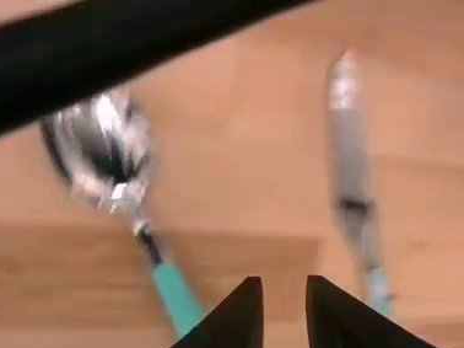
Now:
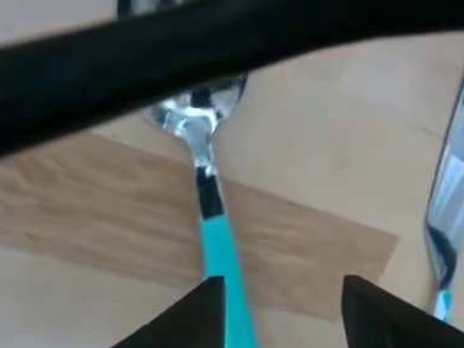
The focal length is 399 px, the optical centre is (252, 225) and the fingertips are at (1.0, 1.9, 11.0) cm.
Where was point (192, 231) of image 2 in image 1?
[146, 279]
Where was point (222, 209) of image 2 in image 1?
[164, 256]
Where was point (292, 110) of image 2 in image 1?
[199, 164]
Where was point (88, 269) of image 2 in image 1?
[73, 330]
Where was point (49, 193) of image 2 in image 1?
[27, 280]
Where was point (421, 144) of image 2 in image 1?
[310, 163]
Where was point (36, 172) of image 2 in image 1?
[12, 266]
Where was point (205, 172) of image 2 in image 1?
[145, 231]
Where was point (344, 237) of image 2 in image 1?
[273, 251]
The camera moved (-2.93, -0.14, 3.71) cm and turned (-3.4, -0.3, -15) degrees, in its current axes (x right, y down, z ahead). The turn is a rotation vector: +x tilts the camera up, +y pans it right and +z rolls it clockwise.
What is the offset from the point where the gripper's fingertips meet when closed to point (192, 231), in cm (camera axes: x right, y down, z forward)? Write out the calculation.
Same point in image 1: (146, 279)
Lens distortion: small
With the camera's turn undone = (146, 279) rotated by (3.4, 0.3, 15) degrees = (141, 227)
Parallax in x = 141 − 192 = -51 px
Pixels from centre = 141 − 252 = -111 px
Depth = (focal length × move right − pixels from centre × move ahead) ÷ parallax = (399 × (-2.93) − (-111) × 3.71) ÷ (-51) = (-1169.07 − (-411.81)) ÷ (-51) = -757.26 ÷ (-51) = 14.8 cm
Right of the camera = (x − centre x) × depth ÷ focal length = (192 − 252) × 14.8 ÷ 399 = -2.2 cm
Down from the camera = (y − centre y) × depth ÷ focal length = (231 − 225) × 14.8 ÷ 399 = 0.2 cm
From the fingertips = (right, down, depth) − fingertips = (-2.2, 0.2, 14.8) − (1.0, 1.9, 11.0) = (-3.2, -1.7, 3.8) cm
Is that point where the fingertips would close? no
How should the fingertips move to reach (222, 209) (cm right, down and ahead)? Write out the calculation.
Same point in image 1: (164, 256)
Lens distortion: small
With the camera's turn undone = (164, 256) rotated by (3.4, 0.3, 15) degrees = (164, 209)
Parallax in x = 164 − 222 = -58 px
Pixels from centre = 164 − 252 = -88 px
Depth = (focal length × move right − pixels from centre × move ahead) ÷ parallax = (399 × (-2.93) − (-88) × 3.71) ÷ (-58) = (-1169.07 − (-326.48)) ÷ (-58) = -842.59 ÷ (-58) = 14.5 cm
Right of the camera = (x − centre x) × depth ÷ focal length = (222 − 252) × 14.5 ÷ 399 = -1.1 cm
Down from the camera = (y − centre y) × depth ÷ focal length = (209 − 225) × 14.5 ÷ 399 = -0.6 cm
From the fingertips = (right, down, depth) − fingertips = (-1.1, -0.6, 14.5) − (1.0, 1.9, 11.0) = (-2.1, -2.5, 3.5) cm
Is that point where the fingertips would close? no
